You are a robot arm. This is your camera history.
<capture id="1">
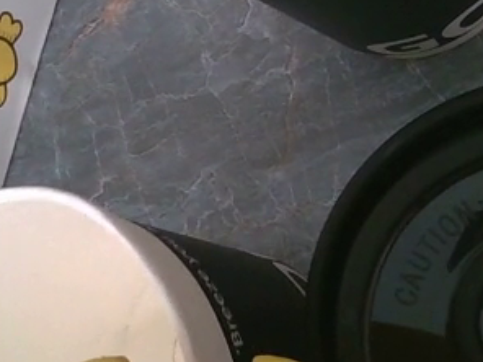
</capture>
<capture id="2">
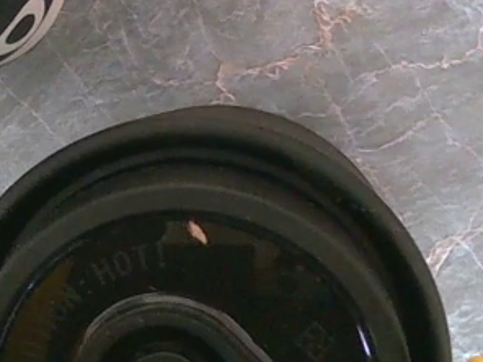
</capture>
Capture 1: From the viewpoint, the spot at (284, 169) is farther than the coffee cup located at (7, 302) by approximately 0.073 meters.
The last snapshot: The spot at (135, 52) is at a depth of 0.179 meters.
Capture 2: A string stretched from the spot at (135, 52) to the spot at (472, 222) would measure 0.102 meters.
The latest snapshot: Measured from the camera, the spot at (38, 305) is 0.098 meters away.
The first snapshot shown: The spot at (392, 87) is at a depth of 0.200 meters.
